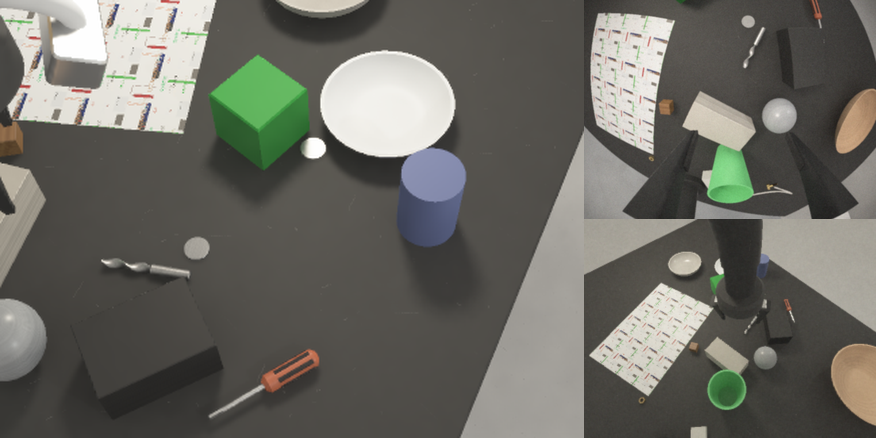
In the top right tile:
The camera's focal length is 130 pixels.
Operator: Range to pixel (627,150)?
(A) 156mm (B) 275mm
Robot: B
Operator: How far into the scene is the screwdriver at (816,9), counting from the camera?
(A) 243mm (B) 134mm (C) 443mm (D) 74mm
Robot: B
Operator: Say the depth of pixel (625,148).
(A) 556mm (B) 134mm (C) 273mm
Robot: C
